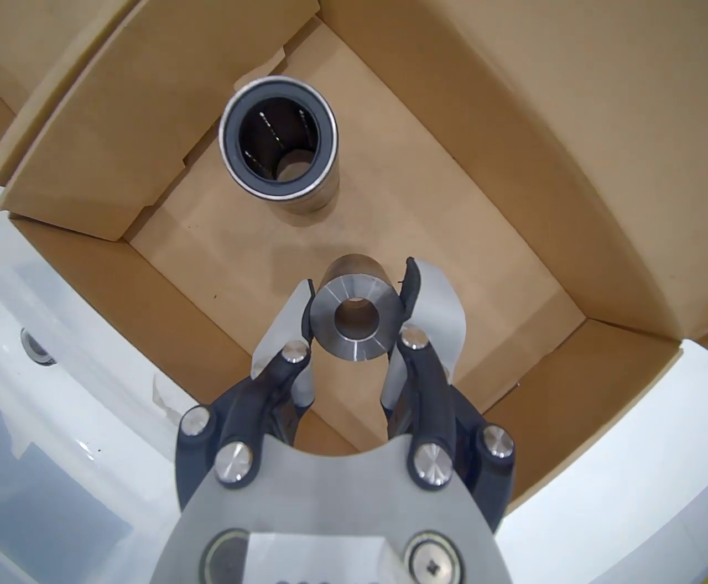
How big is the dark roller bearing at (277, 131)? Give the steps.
Real span ≈ 5.1 cm
Edges: (277, 75), (279, 204)
Apparent span = √((279 − 277)² + (204 − 75)²) = 129 px
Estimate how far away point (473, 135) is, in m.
0.14
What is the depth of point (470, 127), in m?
0.13
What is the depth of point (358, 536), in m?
0.04
